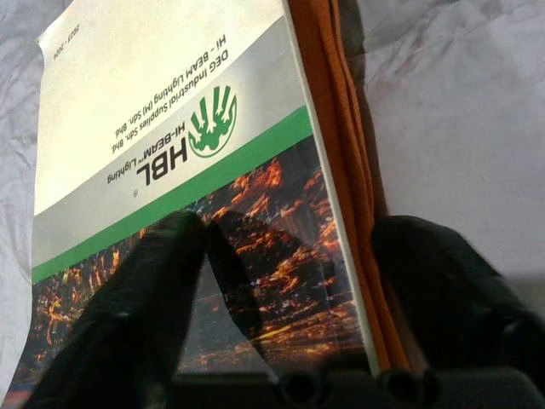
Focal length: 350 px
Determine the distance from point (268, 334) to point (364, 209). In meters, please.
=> 0.054
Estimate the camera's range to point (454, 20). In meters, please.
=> 0.158
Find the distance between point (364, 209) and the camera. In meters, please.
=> 0.120
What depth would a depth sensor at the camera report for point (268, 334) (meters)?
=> 0.094
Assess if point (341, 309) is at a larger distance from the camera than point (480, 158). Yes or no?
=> no
